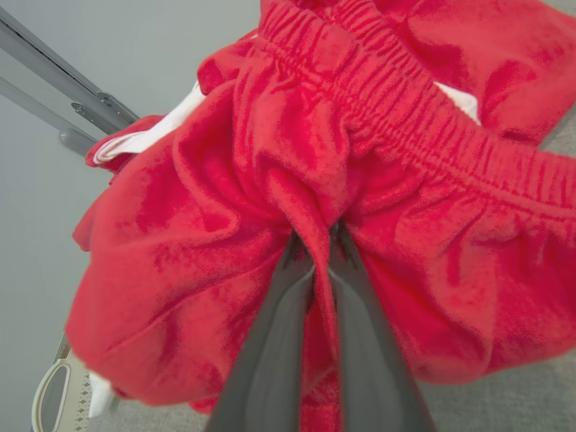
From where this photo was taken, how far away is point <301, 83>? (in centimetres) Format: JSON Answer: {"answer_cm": 9.3}
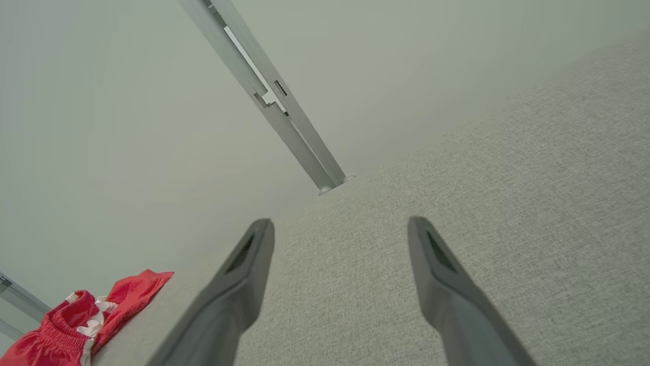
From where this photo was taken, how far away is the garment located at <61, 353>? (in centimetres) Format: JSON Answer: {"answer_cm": 43.8}
